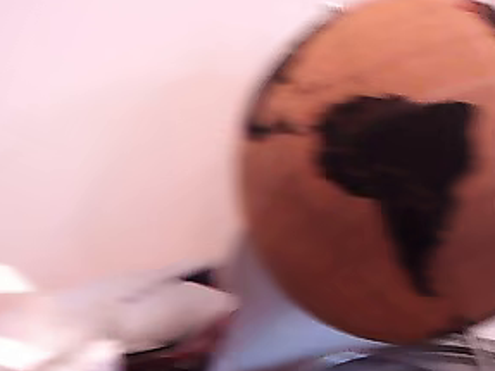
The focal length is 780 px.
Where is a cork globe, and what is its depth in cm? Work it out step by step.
Position in the image: (414, 168)
Endpoints: (372, 1), (454, 329)
Apparent span = √((454 − 372)² + (329 − 1)²) = 338 px
True span ≈ 22.2 cm
Distance from the camera = focal length × true span ÷ apparent span = 780 × 22.2 ÷ 338 = 51.2 cm
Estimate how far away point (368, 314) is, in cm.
52.9
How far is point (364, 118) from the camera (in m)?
0.472
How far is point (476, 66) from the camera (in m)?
0.460
